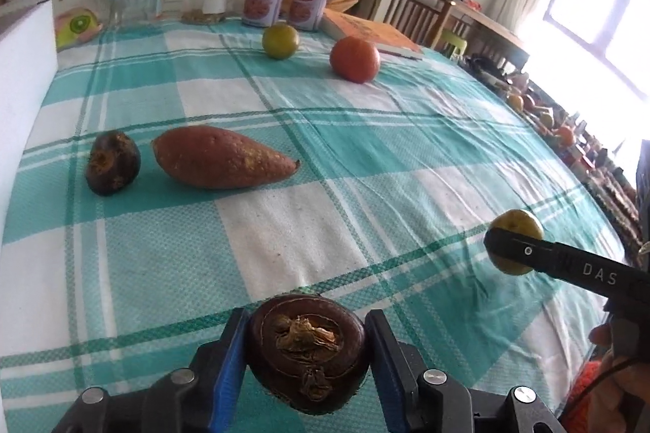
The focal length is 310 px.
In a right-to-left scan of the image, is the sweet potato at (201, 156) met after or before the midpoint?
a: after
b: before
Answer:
a
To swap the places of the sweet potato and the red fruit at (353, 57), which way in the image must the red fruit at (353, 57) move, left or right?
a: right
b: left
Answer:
b
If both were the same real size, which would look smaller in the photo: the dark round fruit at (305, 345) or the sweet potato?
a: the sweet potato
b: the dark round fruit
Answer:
a
